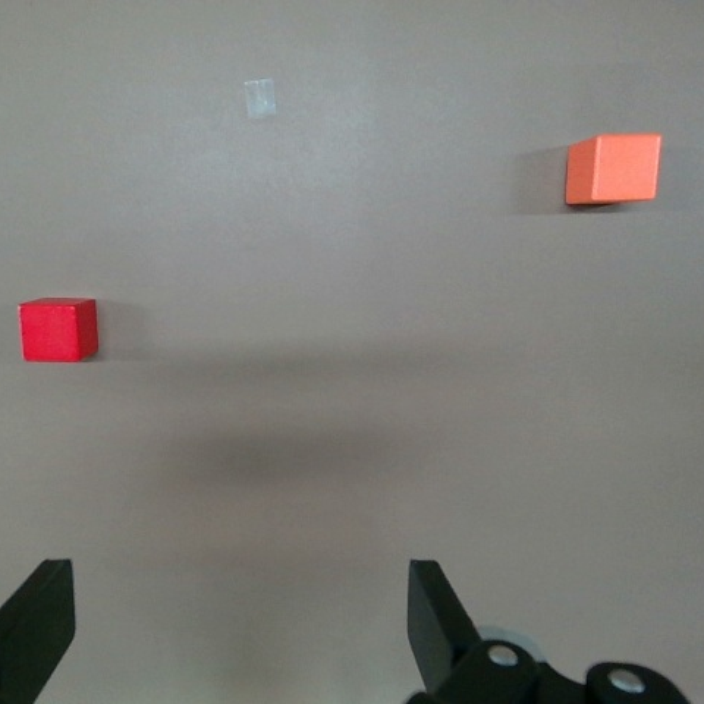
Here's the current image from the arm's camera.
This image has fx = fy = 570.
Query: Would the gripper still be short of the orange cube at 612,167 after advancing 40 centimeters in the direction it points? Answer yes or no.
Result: No.
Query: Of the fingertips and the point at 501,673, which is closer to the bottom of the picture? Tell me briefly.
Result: The point at 501,673 is closer to the bottom edge than the fingertips.
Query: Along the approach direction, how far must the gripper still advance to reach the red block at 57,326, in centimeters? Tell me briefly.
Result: Approx. 30.7 centimeters.
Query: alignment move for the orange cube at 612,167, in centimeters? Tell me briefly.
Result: That's 26.7 centimeters right and 18.5 centimeters up.
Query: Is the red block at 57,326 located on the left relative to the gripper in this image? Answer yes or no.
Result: Yes.
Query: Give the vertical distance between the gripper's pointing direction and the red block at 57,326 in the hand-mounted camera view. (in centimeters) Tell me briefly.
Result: Move 6.2 centimeters up.
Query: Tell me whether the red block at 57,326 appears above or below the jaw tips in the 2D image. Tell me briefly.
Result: The red block at 57,326 appears above the jaw tips in the 2D image.
